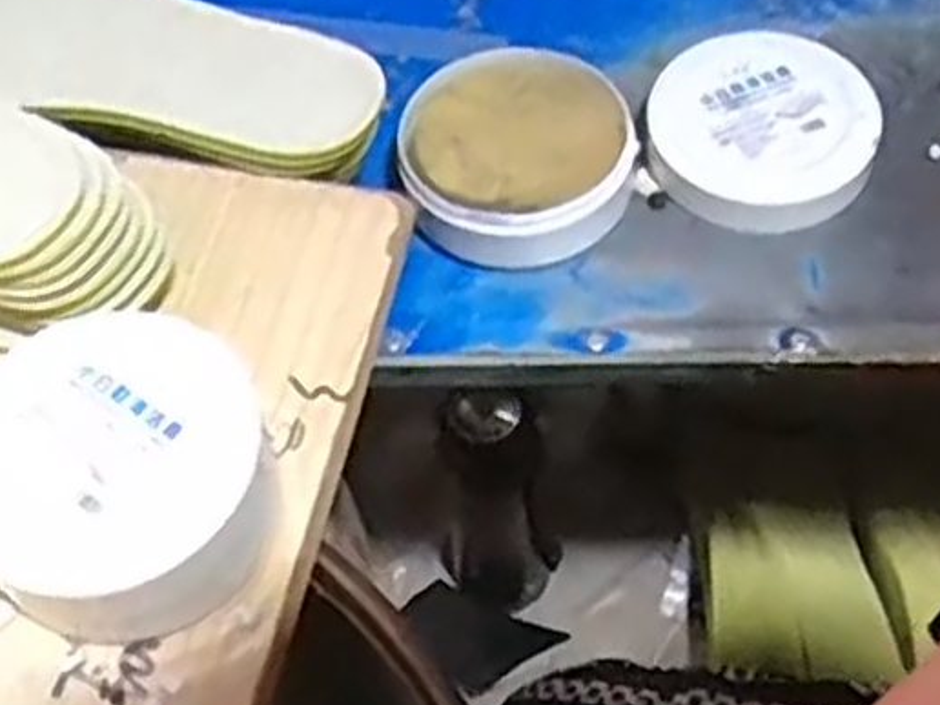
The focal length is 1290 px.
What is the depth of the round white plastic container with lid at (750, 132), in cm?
59.1
